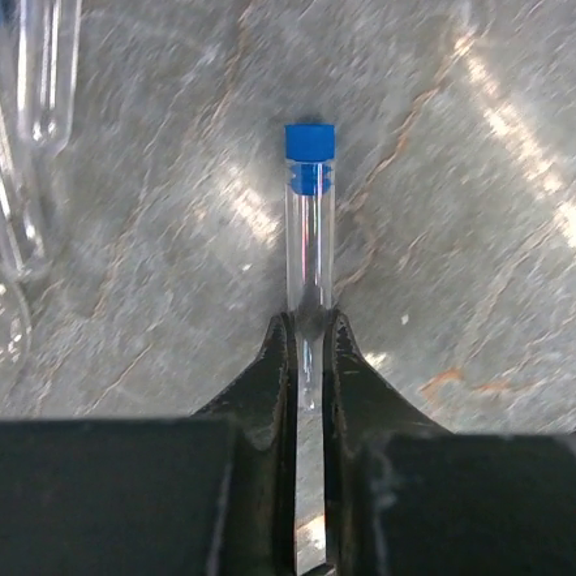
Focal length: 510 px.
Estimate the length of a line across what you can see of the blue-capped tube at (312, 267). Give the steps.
Real span ~ 1.3 cm
Edge pixels: (287, 267), (332, 267)
Span in the image = 332 - 287 = 45 px
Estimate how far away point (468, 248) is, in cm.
14.2
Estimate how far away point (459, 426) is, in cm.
16.1
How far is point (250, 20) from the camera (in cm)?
12.7
